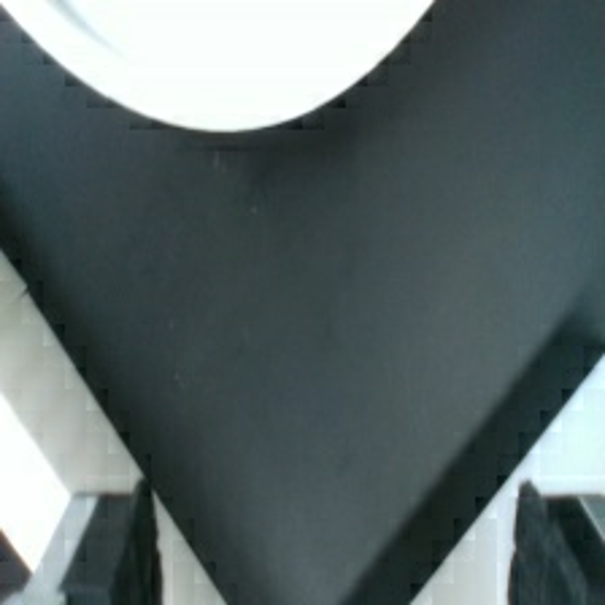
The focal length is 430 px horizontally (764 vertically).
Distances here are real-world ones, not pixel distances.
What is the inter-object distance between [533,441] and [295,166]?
10.7cm

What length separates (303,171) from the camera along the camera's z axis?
14.2 cm

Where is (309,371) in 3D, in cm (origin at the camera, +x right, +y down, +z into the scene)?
(0.1, 1.5, 15.2)

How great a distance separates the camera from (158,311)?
0.148m

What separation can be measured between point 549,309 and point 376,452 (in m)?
0.067

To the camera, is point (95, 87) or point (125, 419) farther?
point (125, 419)

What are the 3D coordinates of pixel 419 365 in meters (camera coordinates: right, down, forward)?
(0.041, 0.014, 0.154)

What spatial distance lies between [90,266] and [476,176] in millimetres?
130

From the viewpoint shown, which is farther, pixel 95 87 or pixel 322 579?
pixel 322 579

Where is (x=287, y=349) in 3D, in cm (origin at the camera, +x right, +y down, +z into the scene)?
(-0.7, 1.0, 15.0)

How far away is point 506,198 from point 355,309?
2.15 inches

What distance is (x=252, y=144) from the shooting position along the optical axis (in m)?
0.141

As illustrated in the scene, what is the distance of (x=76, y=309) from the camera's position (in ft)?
0.482

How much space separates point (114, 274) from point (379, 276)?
9.0 centimetres

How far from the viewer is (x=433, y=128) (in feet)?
0.458

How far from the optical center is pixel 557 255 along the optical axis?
0.148m

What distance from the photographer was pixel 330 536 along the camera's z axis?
163 millimetres

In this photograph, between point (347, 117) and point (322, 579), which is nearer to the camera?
point (347, 117)

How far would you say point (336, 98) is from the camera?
5.51 inches

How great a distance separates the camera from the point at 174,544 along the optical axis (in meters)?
0.158

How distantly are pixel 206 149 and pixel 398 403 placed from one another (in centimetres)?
8.4
